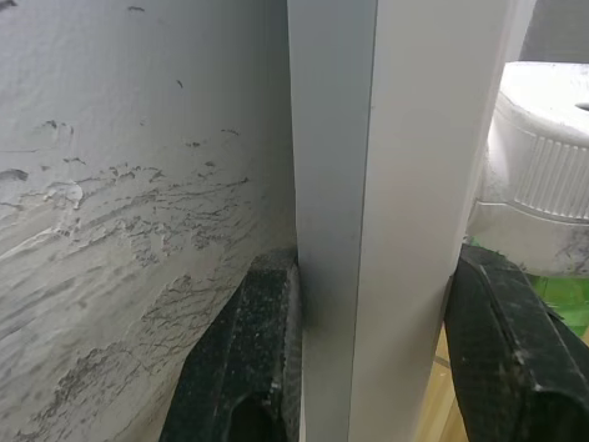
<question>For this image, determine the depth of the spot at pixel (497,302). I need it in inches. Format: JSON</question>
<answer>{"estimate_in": 2.7}</answer>
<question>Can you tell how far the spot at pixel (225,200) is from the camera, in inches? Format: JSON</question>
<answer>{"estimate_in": 4.5}</answer>
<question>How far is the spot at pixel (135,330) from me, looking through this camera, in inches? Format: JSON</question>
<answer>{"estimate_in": 4.0}</answer>
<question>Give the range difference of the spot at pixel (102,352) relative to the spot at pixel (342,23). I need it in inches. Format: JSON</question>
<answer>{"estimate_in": 1.2}</answer>
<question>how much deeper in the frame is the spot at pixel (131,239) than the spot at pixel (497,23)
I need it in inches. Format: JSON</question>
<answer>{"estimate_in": 1.2}</answer>
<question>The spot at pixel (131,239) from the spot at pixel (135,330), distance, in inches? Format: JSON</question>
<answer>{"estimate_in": 0.8}</answer>
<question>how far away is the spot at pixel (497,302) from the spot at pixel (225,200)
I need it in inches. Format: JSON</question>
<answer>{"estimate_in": 2.6}</answer>
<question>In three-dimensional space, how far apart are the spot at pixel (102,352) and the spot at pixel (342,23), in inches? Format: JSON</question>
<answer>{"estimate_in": 2.8}</answer>
